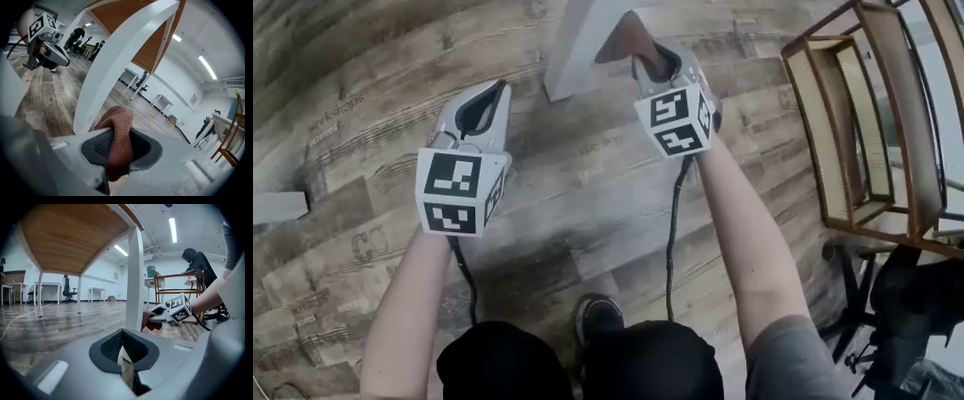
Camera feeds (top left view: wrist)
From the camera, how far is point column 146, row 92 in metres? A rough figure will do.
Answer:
3.1 m.
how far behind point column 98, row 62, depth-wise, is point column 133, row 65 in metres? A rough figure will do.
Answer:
3.0 m.
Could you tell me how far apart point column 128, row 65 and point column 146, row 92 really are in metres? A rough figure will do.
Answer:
1.9 m.
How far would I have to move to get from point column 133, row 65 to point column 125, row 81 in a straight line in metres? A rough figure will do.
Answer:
1.1 m.
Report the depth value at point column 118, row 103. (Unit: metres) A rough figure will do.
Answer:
0.7 m.
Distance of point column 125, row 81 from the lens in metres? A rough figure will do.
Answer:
3.5 m.
